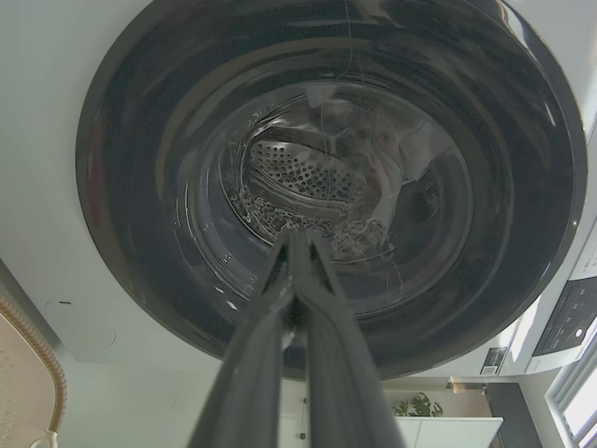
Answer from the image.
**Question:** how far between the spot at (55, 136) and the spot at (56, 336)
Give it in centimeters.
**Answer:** 32 centimetres or so.

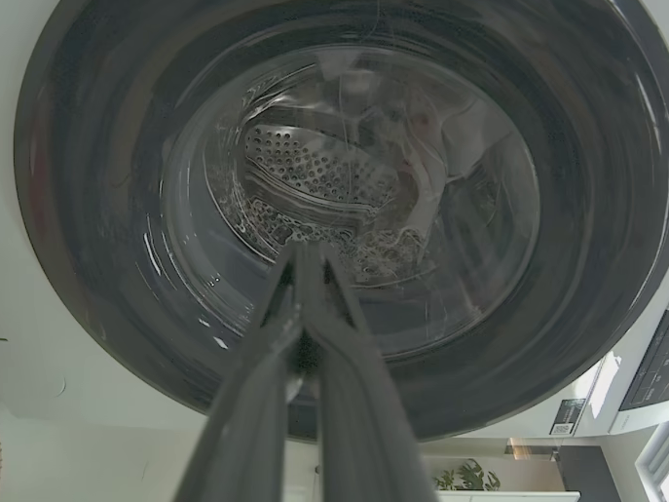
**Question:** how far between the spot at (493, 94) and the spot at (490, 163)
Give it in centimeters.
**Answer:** 6 centimetres or so.

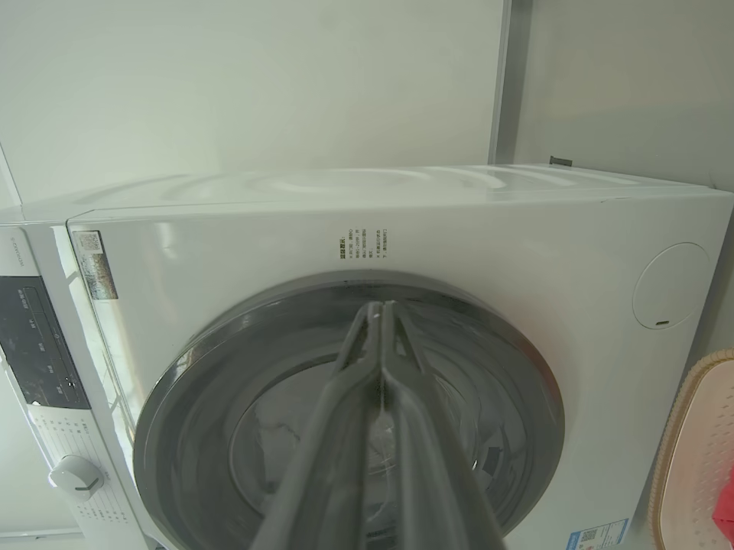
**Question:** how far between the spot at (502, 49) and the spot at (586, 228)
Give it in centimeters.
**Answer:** 65 centimetres or so.

